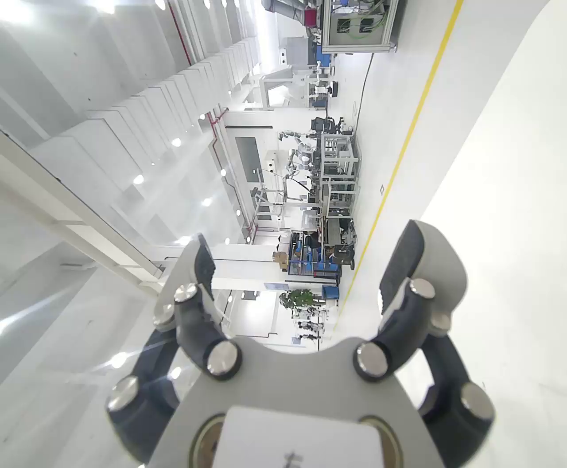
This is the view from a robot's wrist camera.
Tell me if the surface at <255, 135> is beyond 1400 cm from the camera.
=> No
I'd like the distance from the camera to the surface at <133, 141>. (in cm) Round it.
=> 357 cm
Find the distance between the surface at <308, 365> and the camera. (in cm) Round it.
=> 7 cm
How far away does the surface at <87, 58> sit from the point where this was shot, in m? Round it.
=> 3.52 m
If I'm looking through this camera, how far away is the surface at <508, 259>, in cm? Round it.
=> 32 cm
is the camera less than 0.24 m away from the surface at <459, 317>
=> No
